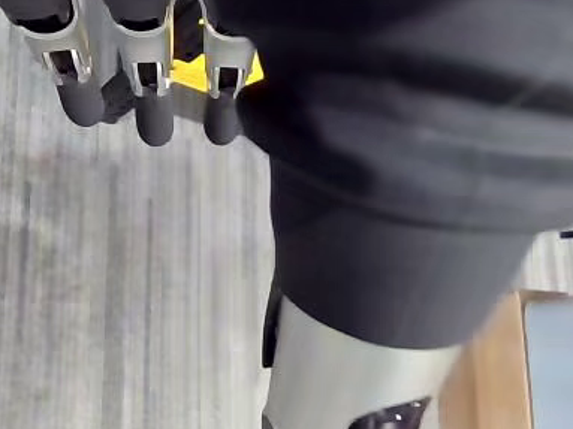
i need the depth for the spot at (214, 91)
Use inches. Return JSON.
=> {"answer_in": 5.9}
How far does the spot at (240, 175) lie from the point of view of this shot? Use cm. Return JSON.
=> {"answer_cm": 81.3}
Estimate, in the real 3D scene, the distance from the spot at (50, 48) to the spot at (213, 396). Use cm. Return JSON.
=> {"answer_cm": 68.2}
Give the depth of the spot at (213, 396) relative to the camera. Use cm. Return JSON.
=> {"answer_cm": 71.5}
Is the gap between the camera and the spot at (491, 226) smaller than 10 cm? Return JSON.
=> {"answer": true}
